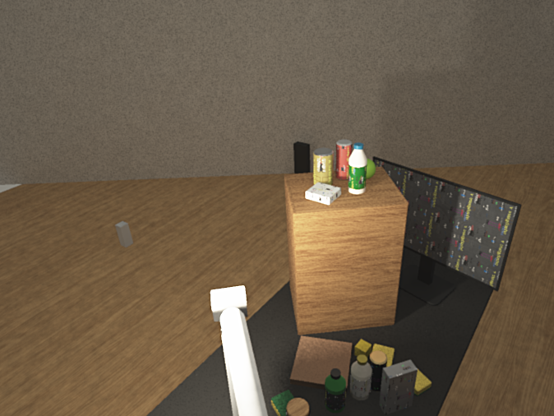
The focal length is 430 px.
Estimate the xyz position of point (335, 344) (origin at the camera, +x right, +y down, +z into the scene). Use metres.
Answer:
(0.205, 0.477, 1.480)

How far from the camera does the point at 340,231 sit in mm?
1349

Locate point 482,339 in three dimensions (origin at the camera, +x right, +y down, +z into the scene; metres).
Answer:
(1.223, 0.787, 2.516)

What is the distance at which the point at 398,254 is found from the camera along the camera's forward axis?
4.643ft

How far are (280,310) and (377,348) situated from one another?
407 millimetres

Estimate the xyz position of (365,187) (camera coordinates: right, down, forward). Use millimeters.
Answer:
(292, -66, 1400)

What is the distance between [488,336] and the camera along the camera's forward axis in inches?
99.77

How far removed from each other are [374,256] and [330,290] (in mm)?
197

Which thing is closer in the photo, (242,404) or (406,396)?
(242,404)

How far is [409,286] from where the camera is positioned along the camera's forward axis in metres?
1.741

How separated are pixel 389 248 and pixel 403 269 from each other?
49.0 cm

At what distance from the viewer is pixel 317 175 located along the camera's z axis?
1422 mm

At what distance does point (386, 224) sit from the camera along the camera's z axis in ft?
4.434

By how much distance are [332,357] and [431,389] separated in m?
0.323

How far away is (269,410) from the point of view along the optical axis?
1.308m

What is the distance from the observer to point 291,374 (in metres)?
1.386

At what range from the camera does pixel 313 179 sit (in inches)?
59.01

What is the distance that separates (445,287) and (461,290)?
66 millimetres

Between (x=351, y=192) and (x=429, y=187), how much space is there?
13.72 inches
